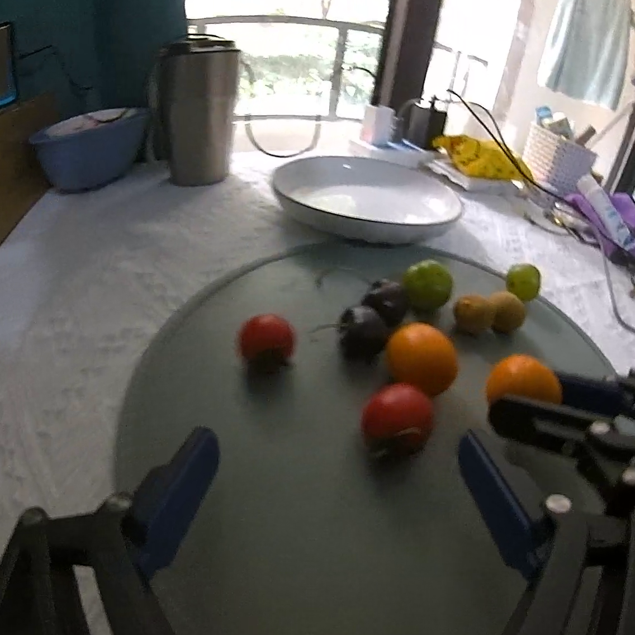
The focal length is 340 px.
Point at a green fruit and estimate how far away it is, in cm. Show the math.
Pixel: (426, 280)
Endpoints: (420, 261), (438, 308)
Size in the image = sqrt((438 - 420)^2 + (308 - 261)^2) = 50 px
True size: about 3.1 cm
Distance = focal length * true size / size in the image = 340 * 3.1 / 50 = 21.1 cm
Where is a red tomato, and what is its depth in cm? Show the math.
Pixel: (398, 416)
Endpoints: (361, 418), (433, 418)
Size in the image = 433 - 361 = 72 px
True size: about 2.9 cm
Distance = focal length * true size / size in the image = 340 * 2.9 / 72 = 13.7 cm
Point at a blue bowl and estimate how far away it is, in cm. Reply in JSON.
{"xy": [85, 151], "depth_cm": 25.1}
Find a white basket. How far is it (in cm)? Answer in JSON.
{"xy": [557, 161], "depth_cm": 39.4}
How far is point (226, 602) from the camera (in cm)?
9.2
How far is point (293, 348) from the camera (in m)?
0.16
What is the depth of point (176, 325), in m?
0.18
